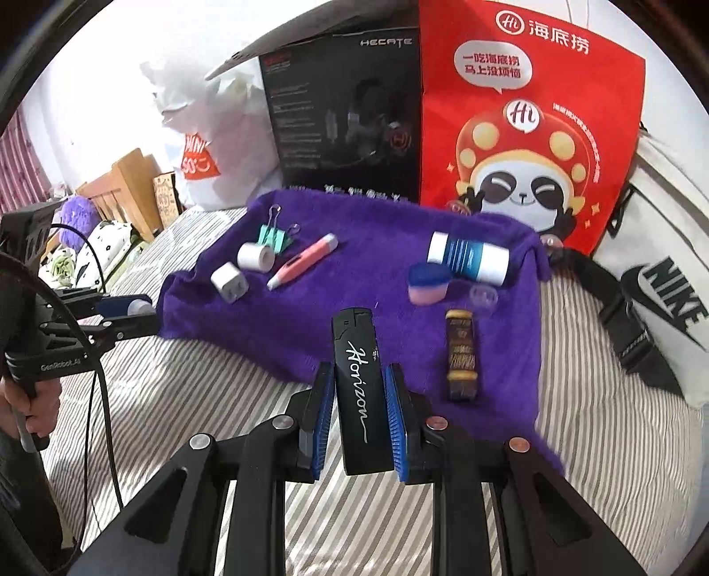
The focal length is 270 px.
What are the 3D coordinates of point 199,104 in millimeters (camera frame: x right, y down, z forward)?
(-204, -250, 232)

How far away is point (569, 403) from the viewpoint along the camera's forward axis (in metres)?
0.162

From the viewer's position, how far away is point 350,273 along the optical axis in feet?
0.878

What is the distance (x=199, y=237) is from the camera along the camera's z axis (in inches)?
14.22

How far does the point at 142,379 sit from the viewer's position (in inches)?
8.23

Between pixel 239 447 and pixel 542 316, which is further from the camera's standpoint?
pixel 542 316

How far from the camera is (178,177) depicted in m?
0.367

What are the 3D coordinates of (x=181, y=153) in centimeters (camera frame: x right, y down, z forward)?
(-28.2, -23.3, 31.5)

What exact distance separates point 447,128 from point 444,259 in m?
0.136

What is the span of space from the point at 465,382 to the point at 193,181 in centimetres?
44.3

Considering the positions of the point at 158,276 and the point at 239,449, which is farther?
the point at 158,276

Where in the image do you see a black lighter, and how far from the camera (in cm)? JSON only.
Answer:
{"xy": [359, 390], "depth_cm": 11.2}

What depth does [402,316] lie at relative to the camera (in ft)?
0.750

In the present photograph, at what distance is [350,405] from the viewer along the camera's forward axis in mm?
109

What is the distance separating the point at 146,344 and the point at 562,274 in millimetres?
485

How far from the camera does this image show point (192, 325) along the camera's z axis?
22.4cm

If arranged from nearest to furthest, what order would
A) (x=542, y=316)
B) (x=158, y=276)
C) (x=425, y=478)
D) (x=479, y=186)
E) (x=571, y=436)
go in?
(x=425, y=478), (x=571, y=436), (x=542, y=316), (x=479, y=186), (x=158, y=276)

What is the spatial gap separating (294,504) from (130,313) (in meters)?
0.205
